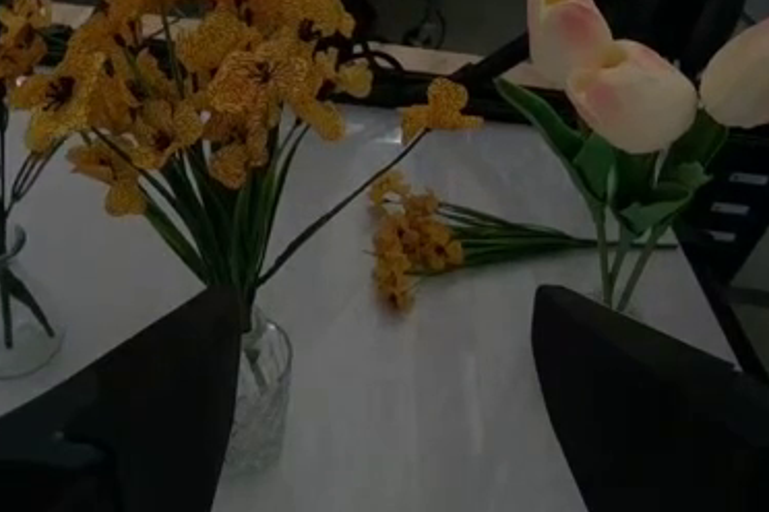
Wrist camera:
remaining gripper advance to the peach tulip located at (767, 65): 4.9 in.
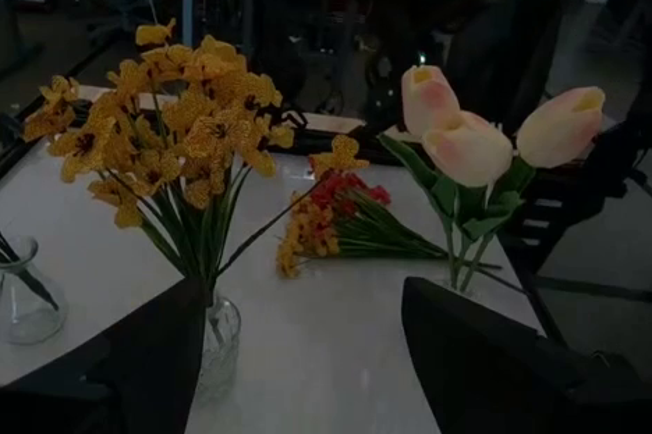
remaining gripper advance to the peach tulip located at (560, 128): 5.0 in.
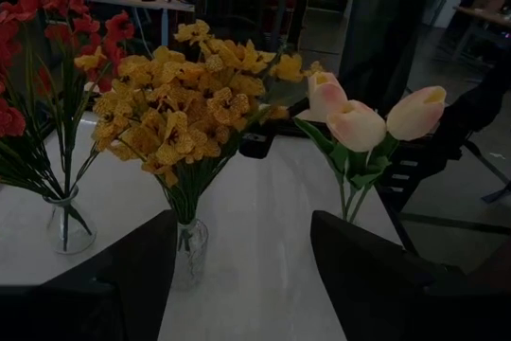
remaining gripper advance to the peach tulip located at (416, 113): 5.0 in.
